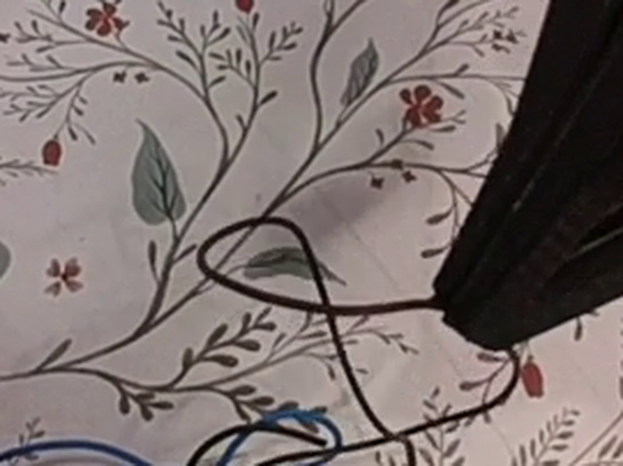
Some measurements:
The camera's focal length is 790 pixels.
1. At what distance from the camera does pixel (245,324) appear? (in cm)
20.8 centimetres
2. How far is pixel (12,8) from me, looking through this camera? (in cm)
23.1 centimetres
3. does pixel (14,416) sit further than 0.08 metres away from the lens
Yes
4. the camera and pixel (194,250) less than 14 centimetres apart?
No
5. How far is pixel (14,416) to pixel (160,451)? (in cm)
3.7 centimetres
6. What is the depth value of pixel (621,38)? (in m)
0.110 metres
